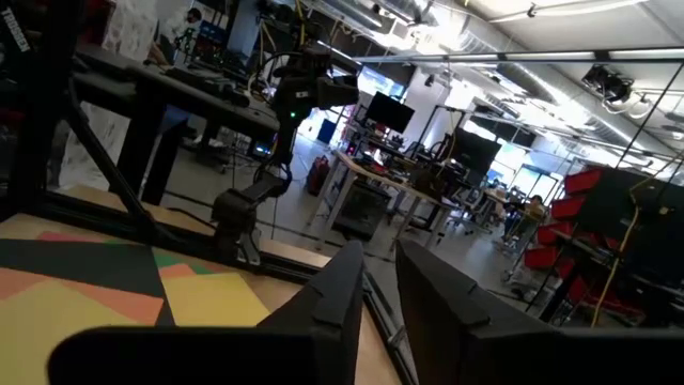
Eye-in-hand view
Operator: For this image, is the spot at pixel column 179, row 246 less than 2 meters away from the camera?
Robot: Yes
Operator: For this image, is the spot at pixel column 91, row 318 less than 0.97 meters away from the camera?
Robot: Yes
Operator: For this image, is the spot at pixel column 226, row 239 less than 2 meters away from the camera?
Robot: Yes
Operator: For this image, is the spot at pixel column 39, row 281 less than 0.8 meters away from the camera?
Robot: Yes
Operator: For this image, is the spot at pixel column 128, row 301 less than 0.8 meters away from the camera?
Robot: Yes
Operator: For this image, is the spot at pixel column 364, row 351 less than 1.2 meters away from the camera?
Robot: Yes
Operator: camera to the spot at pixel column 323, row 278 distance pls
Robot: Around 0.074 meters
